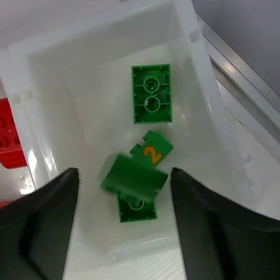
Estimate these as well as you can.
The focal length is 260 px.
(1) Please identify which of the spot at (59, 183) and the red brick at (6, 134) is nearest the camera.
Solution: the spot at (59, 183)
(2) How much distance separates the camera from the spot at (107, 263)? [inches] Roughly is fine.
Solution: 8 in
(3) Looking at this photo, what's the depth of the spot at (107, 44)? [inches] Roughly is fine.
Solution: 7 in
